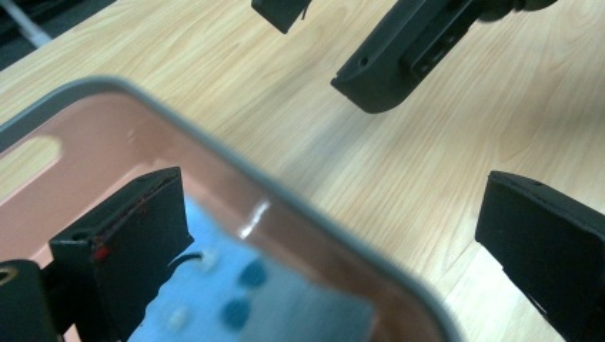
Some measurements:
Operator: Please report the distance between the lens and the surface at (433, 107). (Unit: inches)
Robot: 10.9 in
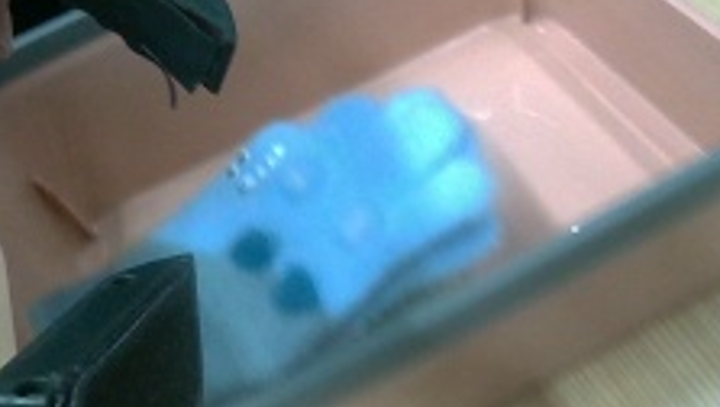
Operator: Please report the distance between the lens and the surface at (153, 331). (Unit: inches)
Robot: 2.9 in
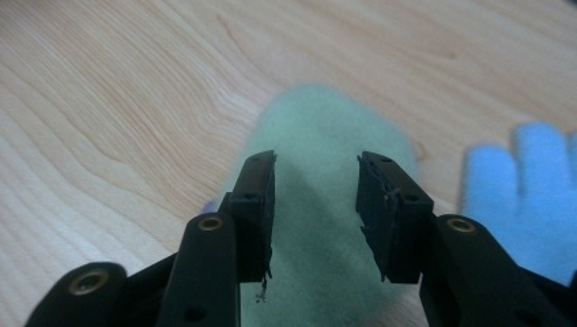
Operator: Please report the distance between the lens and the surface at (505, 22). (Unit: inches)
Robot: 6.7 in
